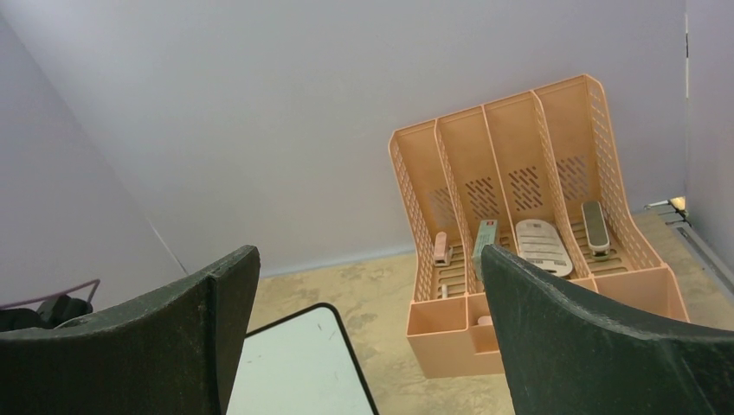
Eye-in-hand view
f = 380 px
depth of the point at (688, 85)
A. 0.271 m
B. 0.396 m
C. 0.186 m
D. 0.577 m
D
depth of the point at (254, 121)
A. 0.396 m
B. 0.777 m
B
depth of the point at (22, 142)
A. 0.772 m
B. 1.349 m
A
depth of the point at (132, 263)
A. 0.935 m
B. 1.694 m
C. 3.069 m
A
